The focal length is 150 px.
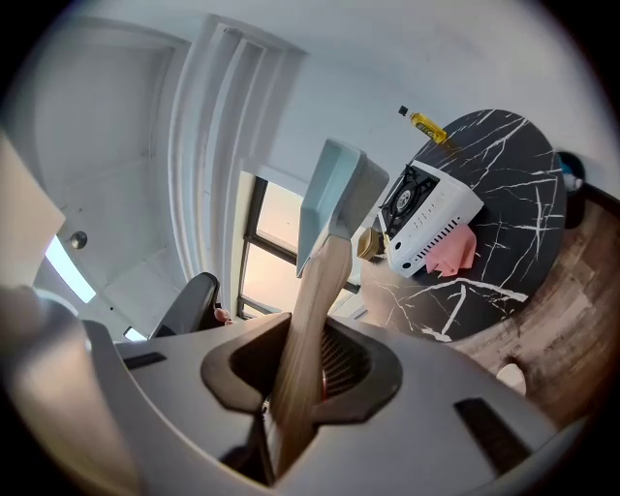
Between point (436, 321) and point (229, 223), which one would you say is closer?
point (436, 321)

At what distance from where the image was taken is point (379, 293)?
46.4 cm

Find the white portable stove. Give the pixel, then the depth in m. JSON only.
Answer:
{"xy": [430, 214], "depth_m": 0.266}

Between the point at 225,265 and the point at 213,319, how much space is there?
2145 millimetres

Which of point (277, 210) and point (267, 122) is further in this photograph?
point (277, 210)

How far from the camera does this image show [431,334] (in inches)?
8.40

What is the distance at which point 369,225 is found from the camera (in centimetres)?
115.4

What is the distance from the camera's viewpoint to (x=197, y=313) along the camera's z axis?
0.111 metres

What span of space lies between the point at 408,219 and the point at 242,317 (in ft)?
14.072

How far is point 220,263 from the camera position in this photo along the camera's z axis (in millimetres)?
1959

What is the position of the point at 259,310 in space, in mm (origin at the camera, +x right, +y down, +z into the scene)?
(-1069, 1437, 2959)

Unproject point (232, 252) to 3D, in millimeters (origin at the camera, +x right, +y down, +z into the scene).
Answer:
(-982, 97, 1766)

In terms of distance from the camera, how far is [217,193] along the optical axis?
4.285 feet

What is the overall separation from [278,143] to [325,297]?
1.251m

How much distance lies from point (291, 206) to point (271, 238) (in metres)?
0.552

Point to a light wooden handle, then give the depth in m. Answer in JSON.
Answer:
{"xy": [308, 310], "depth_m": 0.091}

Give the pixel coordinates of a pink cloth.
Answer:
(450, 253)

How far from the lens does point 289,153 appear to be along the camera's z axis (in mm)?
1028

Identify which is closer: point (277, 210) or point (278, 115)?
point (278, 115)

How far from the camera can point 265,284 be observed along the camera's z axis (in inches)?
97.81
